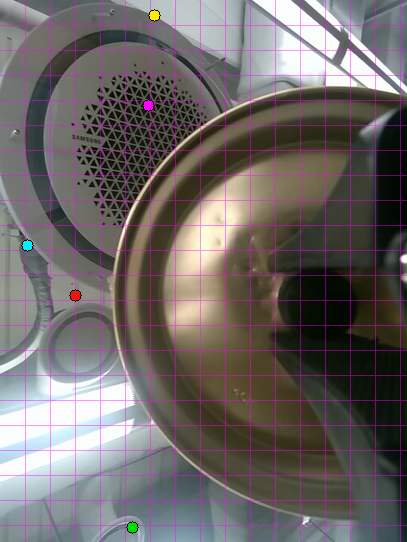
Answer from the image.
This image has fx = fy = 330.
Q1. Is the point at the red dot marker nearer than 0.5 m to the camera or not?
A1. no

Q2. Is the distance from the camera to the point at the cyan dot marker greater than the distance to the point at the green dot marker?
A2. no

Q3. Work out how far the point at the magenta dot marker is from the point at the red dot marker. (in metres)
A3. 0.718 m

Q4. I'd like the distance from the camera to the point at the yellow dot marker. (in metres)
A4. 1.138 m

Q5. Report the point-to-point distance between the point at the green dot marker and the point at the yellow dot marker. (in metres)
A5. 2.447 m

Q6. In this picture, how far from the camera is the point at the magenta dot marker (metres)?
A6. 1.081 m

